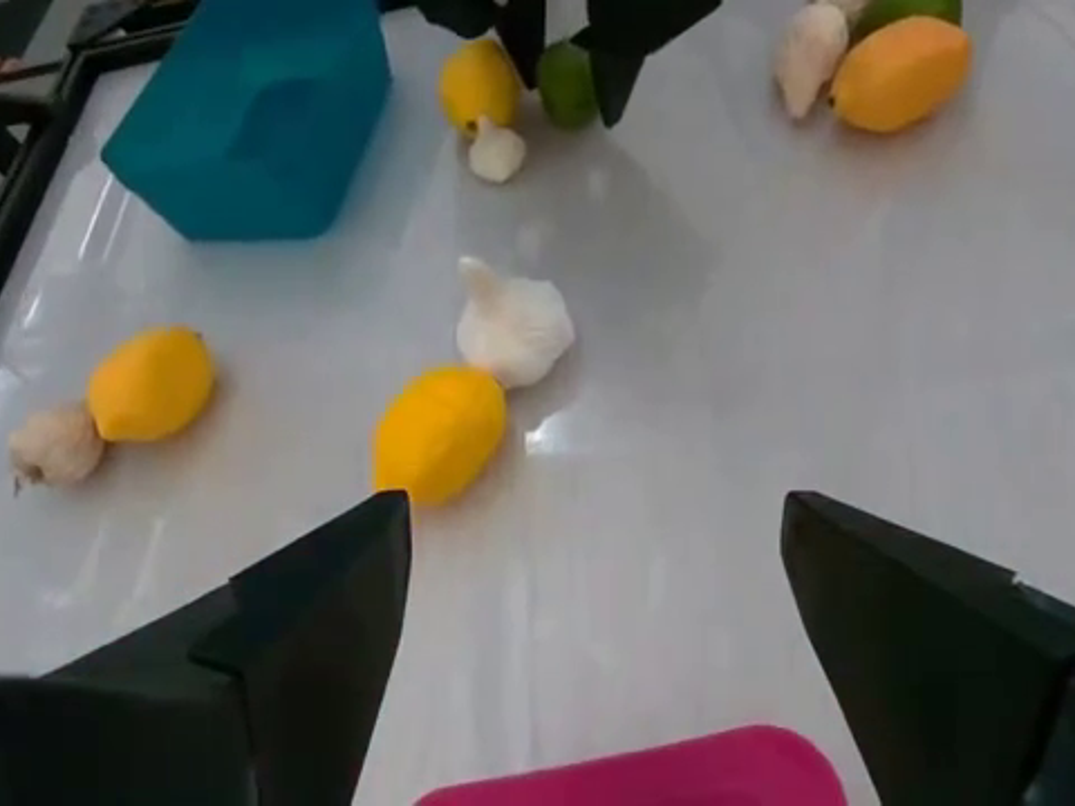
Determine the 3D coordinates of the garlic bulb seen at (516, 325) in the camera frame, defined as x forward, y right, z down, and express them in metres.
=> (0.333, -0.008, -0.039)
